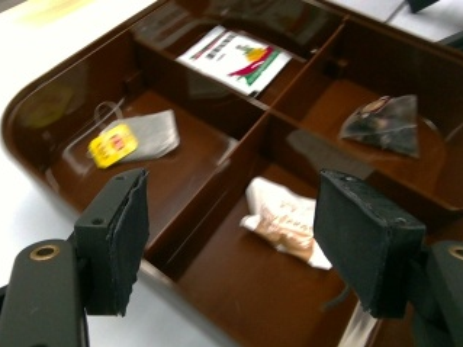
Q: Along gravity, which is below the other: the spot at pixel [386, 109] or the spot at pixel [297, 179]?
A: the spot at pixel [297, 179]
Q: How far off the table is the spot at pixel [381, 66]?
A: 2.0 cm
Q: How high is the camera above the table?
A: 20.1 cm
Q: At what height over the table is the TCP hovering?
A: 10.0 cm
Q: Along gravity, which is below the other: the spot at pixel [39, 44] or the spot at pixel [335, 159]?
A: the spot at pixel [39, 44]
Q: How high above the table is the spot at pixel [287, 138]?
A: 3.0 cm
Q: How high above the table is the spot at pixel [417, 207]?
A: 3.2 cm
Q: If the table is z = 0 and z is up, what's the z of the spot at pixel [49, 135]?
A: 2.0 cm
